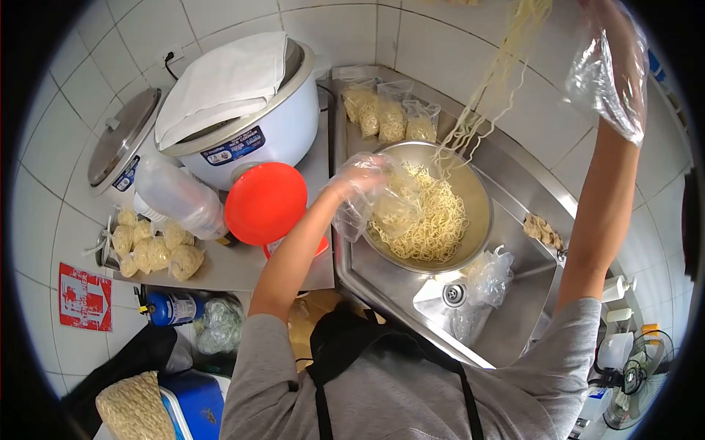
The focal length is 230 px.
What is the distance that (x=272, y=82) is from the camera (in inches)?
12.89

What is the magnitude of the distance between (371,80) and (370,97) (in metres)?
0.064

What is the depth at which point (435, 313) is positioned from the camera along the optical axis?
86.8cm

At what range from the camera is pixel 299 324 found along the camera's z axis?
4.134 ft

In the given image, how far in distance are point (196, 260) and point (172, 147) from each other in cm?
30.8

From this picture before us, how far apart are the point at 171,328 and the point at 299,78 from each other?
1.169 metres

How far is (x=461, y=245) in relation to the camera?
0.550 metres

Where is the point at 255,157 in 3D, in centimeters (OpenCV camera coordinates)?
(-21.9, -14.6, 43.6)

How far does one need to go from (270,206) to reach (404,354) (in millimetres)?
322

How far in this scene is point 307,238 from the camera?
312 mm

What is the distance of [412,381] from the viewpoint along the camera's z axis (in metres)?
0.220

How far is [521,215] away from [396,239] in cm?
47.2

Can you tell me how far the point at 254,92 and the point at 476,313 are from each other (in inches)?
41.72

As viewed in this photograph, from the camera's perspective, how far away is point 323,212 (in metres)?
0.326

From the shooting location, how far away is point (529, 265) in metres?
0.707

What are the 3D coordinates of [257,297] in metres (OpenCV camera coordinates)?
(-0.138, 0.100, 0.281)

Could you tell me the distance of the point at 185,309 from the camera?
0.790 m

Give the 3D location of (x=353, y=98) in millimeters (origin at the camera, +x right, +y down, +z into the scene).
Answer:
(-10, -439, 688)
